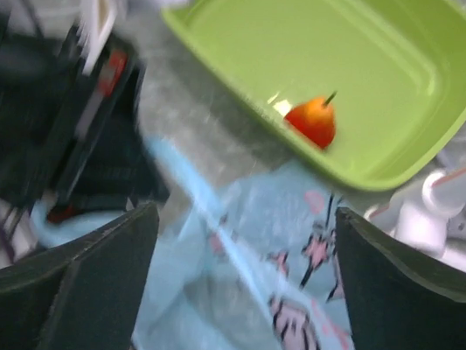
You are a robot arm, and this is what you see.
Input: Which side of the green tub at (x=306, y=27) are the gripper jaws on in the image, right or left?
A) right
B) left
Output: B
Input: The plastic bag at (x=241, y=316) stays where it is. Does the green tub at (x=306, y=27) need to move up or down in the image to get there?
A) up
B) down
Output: B
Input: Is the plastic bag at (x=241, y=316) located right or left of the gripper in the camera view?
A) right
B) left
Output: B
